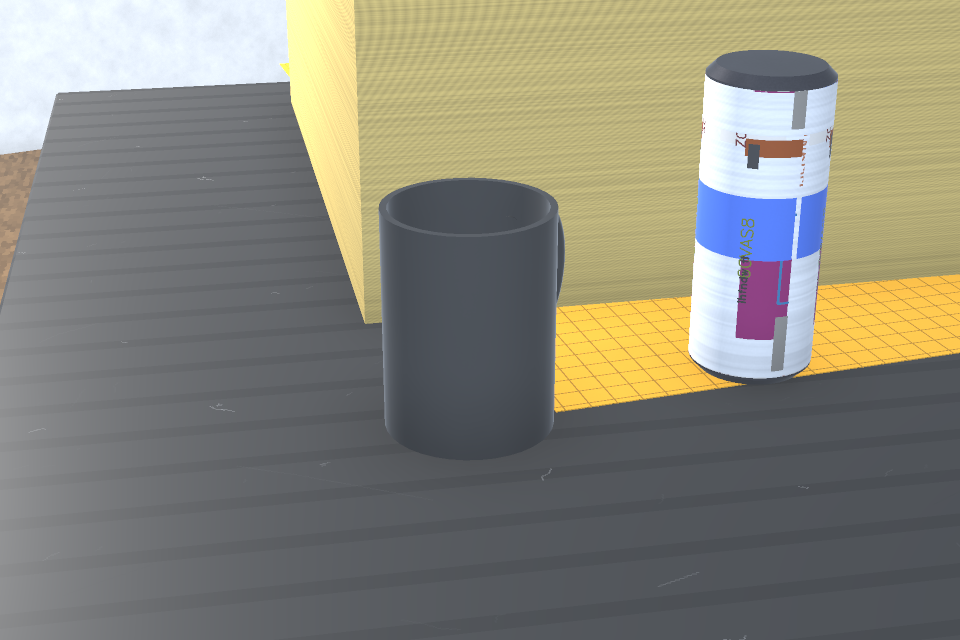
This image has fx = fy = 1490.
Prompt: I'd like the distance from the camera to the surface at column 755, row 114.
(1) 33.9 cm
(2) 58.6 cm
Response: 2

Prompt: What's the range from the camera to the can at pixel column 760, row 213?
(1) 60.1 cm
(2) 21.1 cm
(3) 35.6 cm
(4) 12.5 cm
Response: 1

Prompt: The mug at pixel column 469, row 315 further away than the surface at column 731, row 7?
(1) Yes
(2) No
Response: 2

Prompt: Compute the depth of the surface at column 556, row 537 in camera coordinates.
(1) 35.0 cm
(2) 52.5 cm
(3) 23.3 cm
Response: 2

